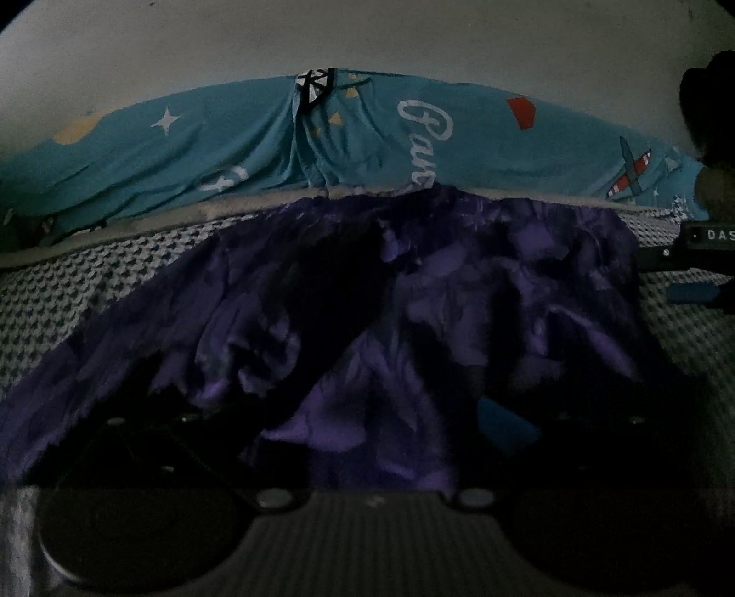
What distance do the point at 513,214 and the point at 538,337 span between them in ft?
0.69

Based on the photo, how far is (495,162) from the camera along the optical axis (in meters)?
0.46

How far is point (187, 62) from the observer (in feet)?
1.13

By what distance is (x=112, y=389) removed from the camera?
164mm

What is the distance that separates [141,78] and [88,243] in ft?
0.87

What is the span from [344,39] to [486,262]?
41.9 centimetres

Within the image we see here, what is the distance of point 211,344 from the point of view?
0.626 ft

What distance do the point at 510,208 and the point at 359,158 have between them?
7.95 inches

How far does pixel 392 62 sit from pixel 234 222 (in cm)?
33.8

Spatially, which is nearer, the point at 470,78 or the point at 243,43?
the point at 243,43

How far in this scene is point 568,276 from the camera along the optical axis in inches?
10.94

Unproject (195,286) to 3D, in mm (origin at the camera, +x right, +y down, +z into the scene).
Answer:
(-155, -27, 269)

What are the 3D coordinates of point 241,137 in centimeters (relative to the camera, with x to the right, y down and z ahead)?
(-16.9, -22.8, 37.1)

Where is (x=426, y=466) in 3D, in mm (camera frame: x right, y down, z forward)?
(20, 59, 128)

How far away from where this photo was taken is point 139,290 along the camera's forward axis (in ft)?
0.84

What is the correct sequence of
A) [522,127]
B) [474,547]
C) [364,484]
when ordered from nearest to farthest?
[474,547] < [364,484] < [522,127]

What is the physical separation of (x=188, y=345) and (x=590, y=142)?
0.67 m

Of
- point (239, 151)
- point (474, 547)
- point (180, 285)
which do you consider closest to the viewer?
point (474, 547)

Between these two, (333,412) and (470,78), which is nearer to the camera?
(333,412)

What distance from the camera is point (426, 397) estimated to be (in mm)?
146

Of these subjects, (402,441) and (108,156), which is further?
(108,156)

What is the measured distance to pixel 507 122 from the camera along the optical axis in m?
0.43

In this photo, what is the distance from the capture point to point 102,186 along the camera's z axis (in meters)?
0.34
